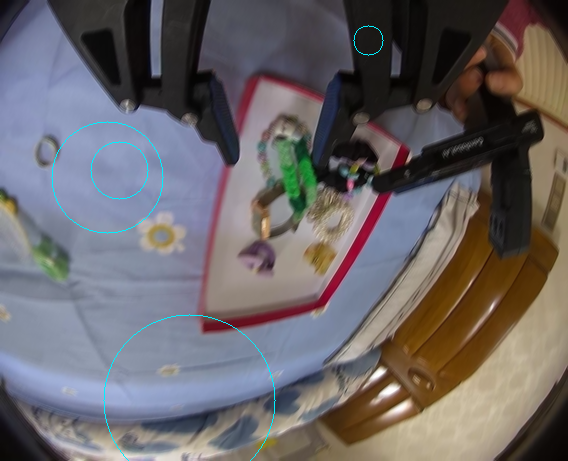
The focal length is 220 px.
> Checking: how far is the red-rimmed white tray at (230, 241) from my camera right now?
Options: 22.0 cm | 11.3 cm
22.0 cm
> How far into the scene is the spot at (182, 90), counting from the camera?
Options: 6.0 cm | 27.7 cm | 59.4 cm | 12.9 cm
6.0 cm
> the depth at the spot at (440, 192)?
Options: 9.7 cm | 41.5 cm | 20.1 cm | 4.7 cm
41.5 cm
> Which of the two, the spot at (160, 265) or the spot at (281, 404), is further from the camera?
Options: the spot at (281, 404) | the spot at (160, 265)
the spot at (281, 404)
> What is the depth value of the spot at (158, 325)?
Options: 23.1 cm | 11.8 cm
23.1 cm
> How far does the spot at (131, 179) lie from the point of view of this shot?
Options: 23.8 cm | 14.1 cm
14.1 cm
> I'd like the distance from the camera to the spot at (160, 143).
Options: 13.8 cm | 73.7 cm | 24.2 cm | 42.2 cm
13.8 cm
